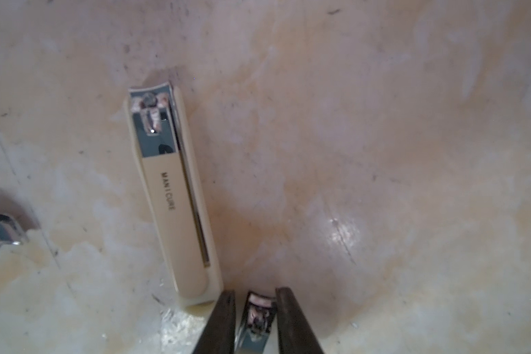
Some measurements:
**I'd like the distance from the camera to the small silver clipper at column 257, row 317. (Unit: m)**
Looks like 0.101m.

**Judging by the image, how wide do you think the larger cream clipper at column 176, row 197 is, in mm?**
Maybe 22mm.

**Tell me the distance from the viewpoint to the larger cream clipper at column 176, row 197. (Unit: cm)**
Its depth is about 9.1cm.

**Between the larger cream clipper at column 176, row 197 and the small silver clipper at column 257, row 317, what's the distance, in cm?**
Just about 6.0cm.

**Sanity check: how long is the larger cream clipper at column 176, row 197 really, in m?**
Roughly 0.088m.

